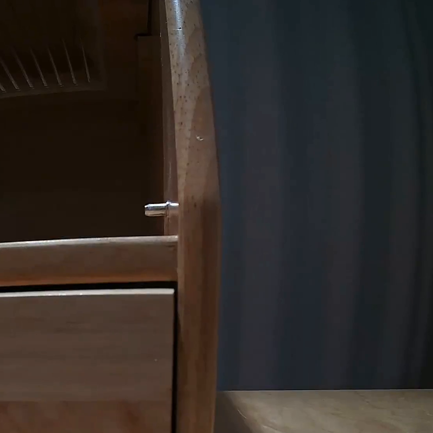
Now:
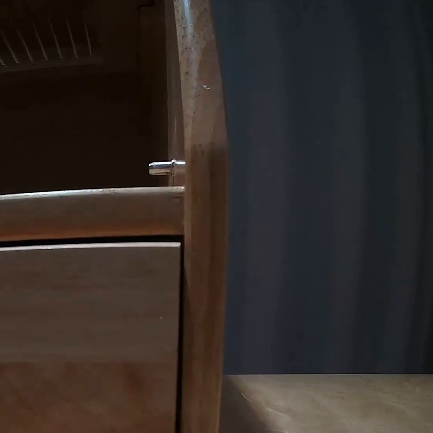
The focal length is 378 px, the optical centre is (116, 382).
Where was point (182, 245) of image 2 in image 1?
[175, 292]
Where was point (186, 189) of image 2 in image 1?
[180, 239]
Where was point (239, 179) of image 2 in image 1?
[236, 194]
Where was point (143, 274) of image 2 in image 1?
[138, 319]
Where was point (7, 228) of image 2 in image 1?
[10, 275]
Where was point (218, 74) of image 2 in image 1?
[211, 123]
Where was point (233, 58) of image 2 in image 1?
[229, 74]
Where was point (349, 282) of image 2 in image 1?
[346, 294]
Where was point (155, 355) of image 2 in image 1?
[150, 394]
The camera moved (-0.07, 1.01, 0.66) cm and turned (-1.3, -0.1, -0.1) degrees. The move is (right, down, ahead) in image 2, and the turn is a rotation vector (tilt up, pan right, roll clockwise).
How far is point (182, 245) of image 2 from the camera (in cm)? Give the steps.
In image 1: (175, 292)
Lens distortion: small
Without the rotation = (175, 292) rotated by (1.3, 0.1, 0.1) degrees = (176, 283)
Shift in y = 283 - 245 = 38 px
Pixels from centre = 283 - 382 = -99 px
Depth = (focal length · move down - pixels from centre · move ahead) / shift = (378 · 1.01 - (-99) · 0.66) / 38 = (381.78 - (-65.34)) / 38 = 447.12 / 38 = 11.8 cm
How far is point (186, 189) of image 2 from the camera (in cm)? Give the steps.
In image 1: (180, 239)
Lens distortion: too large to triangulate
Estimated depth ≈ 11.3 cm
